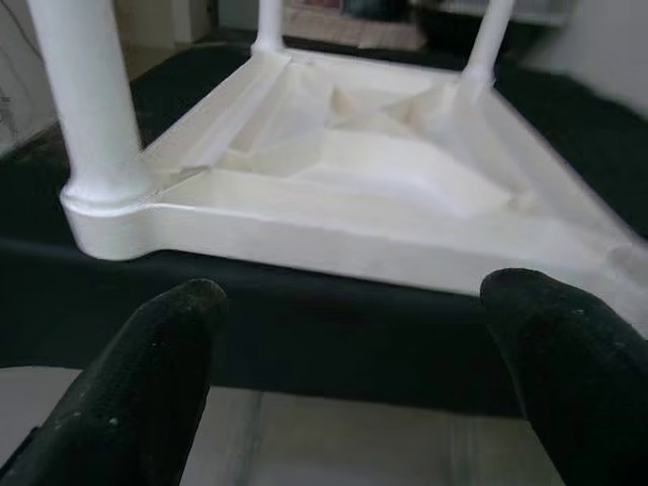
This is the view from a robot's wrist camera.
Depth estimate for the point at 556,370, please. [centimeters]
7.2 cm.

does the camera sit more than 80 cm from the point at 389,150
No.

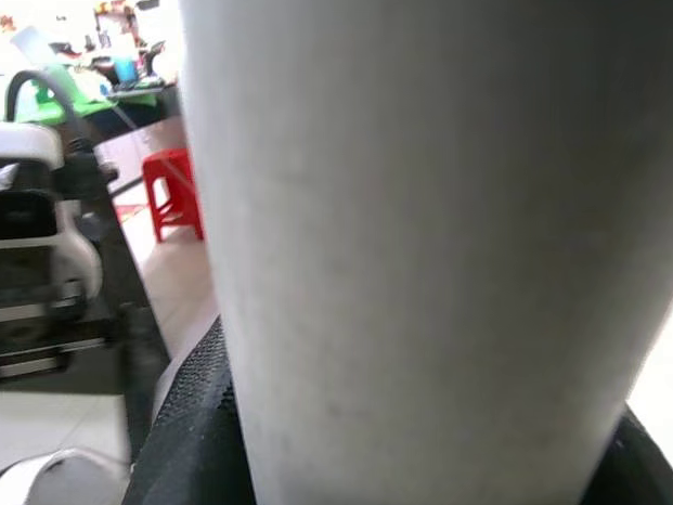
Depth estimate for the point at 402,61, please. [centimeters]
4.2 cm.

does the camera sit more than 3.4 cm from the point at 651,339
Yes.

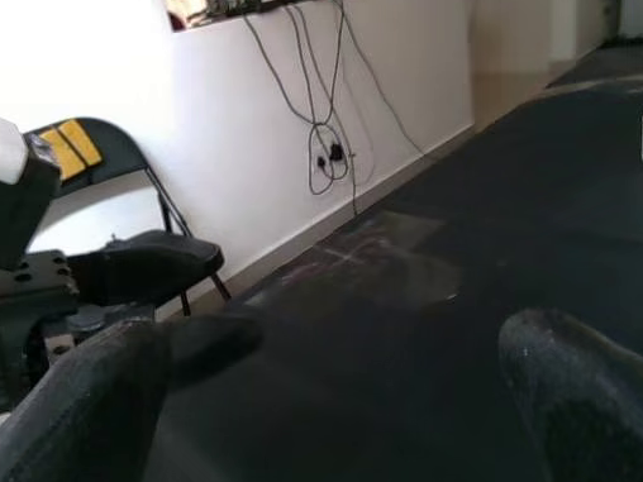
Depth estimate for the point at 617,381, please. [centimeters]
7.7 cm.

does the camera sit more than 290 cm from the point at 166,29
No.

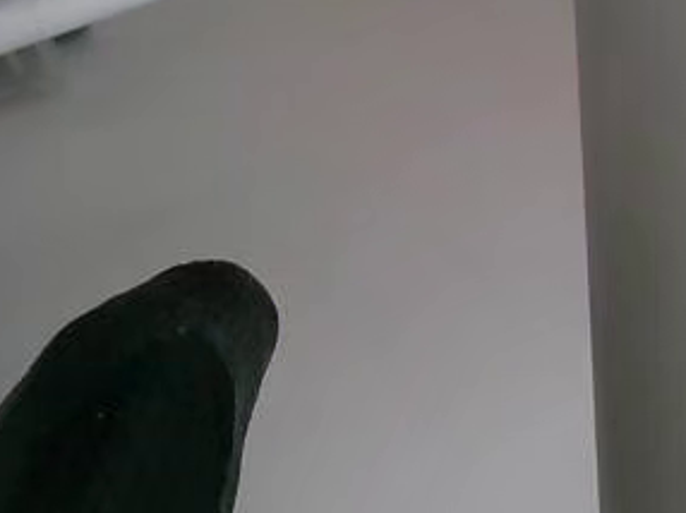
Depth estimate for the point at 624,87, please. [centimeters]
7.0 cm.

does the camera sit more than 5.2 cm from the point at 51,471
Yes.

